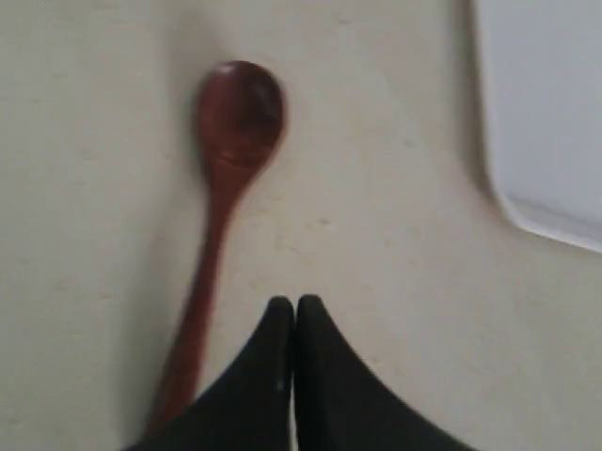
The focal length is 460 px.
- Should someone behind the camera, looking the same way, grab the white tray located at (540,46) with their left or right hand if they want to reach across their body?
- left
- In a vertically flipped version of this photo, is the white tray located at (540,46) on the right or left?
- right
